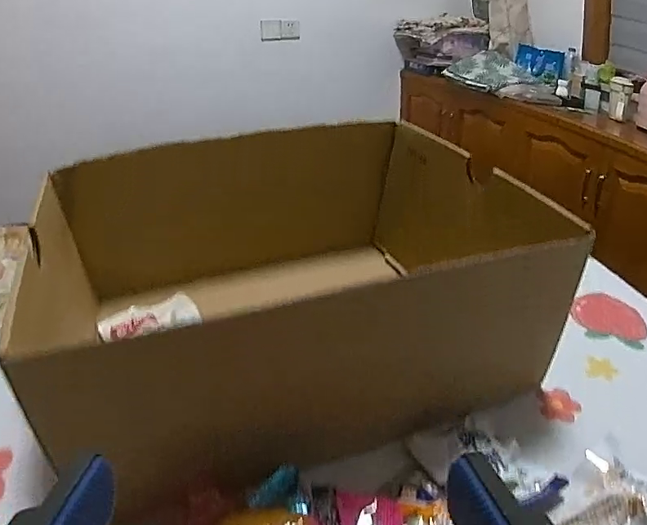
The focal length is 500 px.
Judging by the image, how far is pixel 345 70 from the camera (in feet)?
7.10

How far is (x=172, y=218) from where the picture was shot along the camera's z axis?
1.316 ft

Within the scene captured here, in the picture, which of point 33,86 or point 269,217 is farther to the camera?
point 33,86

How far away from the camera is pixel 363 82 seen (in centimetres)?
222.2

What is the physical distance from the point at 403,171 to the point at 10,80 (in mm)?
1823

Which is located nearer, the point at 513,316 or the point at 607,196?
the point at 513,316

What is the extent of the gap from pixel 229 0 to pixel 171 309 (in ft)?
6.01

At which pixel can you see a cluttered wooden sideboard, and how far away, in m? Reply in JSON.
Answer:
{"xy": [598, 166], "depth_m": 1.363}

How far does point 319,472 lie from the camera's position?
26.3 cm

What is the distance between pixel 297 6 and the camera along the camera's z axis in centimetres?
194.0

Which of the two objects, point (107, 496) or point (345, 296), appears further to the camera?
point (345, 296)

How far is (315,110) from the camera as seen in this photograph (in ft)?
7.21

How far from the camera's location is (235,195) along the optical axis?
41.5cm

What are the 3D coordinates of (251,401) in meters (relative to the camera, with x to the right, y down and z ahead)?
(-0.032, 0.061, 0.214)

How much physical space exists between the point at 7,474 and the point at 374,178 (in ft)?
1.26

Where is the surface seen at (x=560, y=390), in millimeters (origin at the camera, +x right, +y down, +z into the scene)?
(171, 86, 322)

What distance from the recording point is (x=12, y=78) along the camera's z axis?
5.190 feet

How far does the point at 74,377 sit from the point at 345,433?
14.5cm
